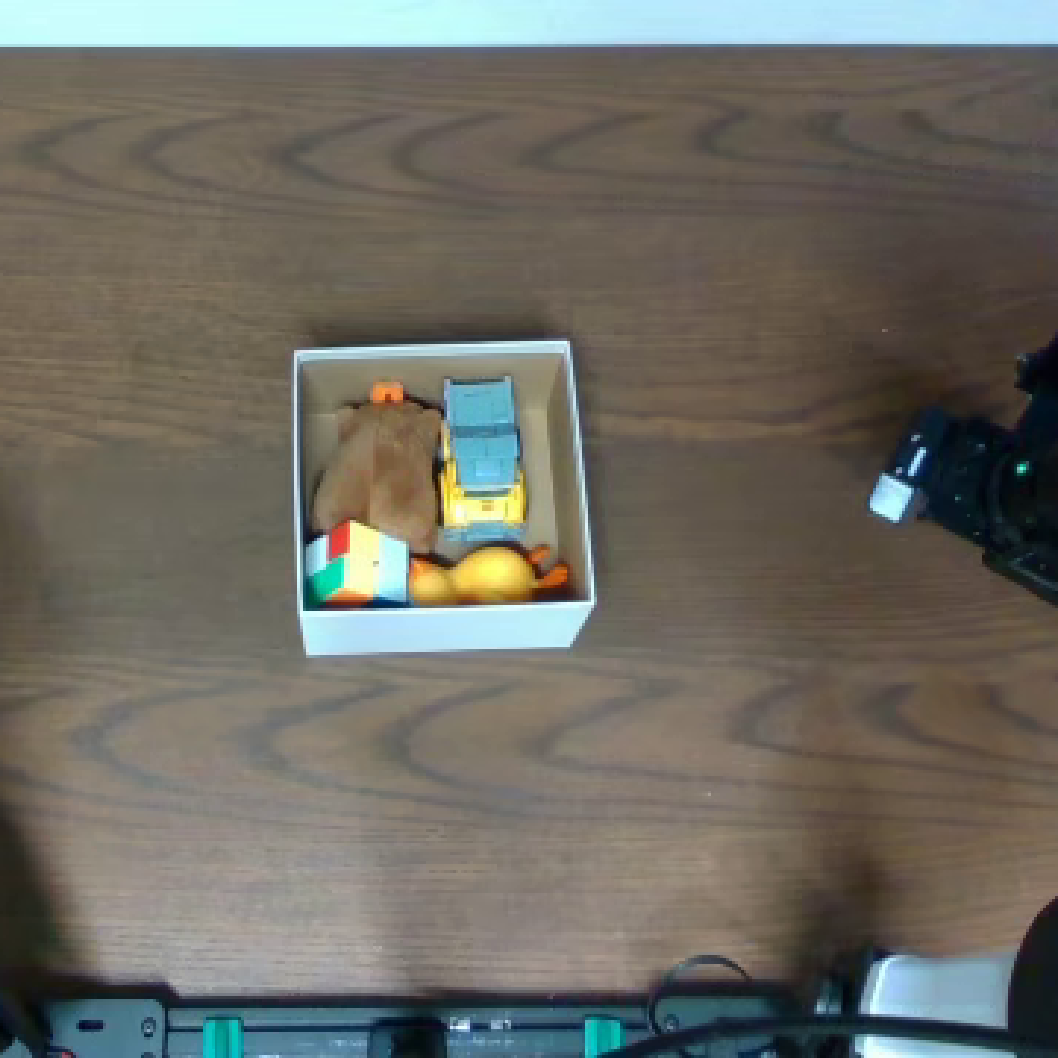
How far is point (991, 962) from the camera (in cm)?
57.5
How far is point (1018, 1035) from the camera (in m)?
0.485
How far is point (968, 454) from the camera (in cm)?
73.4
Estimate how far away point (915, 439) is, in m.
0.755
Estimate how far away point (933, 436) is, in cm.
75.6
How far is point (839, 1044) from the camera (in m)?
0.706
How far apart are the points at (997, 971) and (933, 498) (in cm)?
26.6
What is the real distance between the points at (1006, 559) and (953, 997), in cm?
24.9
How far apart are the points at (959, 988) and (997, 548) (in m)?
0.248
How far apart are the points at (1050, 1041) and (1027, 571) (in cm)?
33.8
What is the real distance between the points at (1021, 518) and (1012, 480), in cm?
2.1
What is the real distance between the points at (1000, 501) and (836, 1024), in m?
0.288
